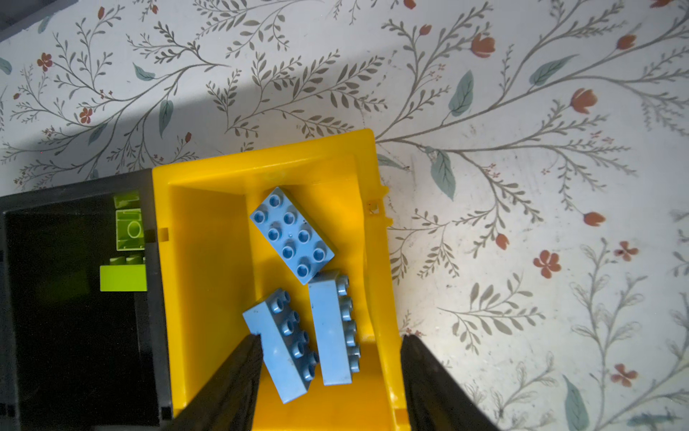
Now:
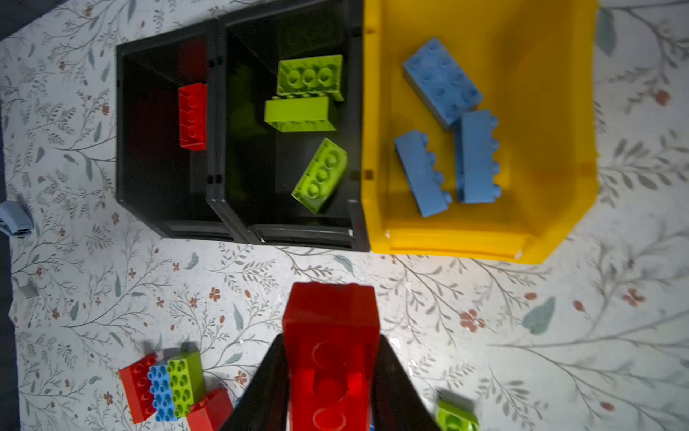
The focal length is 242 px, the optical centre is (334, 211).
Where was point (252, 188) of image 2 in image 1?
[86, 378]
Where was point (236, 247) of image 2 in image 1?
hidden
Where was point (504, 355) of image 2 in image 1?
out of view
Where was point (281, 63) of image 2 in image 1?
[118, 212]
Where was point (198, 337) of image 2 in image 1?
out of view
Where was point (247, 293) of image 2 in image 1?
out of view
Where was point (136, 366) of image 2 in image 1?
out of view
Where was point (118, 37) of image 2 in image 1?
out of view
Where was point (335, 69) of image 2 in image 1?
hidden
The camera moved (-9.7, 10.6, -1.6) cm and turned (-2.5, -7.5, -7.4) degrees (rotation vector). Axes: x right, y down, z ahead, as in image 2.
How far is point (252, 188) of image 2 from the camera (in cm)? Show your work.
Match in image 1: (86, 378)
Lens distortion: small, but non-square pixels can throw off triangulation
Depth ≈ 22.6 cm
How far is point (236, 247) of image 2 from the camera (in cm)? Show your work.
Match in image 1: hidden, so can't triangulate
Depth ≈ 28.4 cm
